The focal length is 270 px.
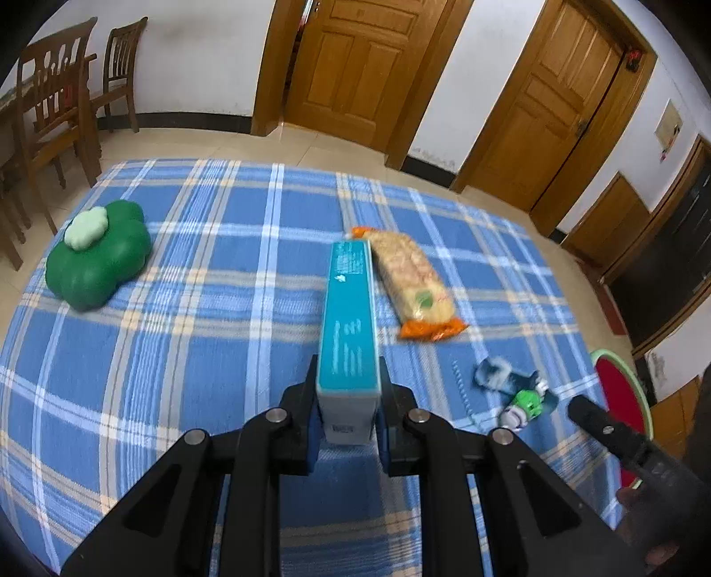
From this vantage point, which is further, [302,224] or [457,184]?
[457,184]

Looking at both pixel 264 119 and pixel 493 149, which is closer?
pixel 264 119

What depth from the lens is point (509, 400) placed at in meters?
0.16

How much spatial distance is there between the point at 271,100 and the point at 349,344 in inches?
70.82

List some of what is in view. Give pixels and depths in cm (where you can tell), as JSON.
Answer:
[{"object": "green clover-shaped cushion", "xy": [96, 255]}, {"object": "long teal box", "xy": [348, 319], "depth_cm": 10.6}, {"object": "orange snack packet", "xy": [416, 286], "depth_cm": 17.4}, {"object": "blue plaid table", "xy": [200, 319], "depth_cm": 14.3}, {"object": "small blue-green crumpled wrapper", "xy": [518, 390], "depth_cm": 15.9}]

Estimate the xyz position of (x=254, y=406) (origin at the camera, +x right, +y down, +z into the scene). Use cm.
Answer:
(-5.0, 5.7, 12.4)

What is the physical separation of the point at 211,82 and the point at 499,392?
196.4 centimetres

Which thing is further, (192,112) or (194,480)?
(192,112)

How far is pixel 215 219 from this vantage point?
19.3 cm

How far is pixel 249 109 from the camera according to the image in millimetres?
1326

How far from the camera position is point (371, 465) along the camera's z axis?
0.12 meters

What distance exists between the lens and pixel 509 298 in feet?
0.76

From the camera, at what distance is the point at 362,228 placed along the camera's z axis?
0.21 m

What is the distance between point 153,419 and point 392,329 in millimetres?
154

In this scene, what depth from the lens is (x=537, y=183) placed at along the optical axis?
170.5 centimetres

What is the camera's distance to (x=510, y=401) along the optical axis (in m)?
0.16

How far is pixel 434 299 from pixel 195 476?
0.16 m

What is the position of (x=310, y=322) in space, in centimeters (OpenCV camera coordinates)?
(-2.5, 1.7, 16.4)
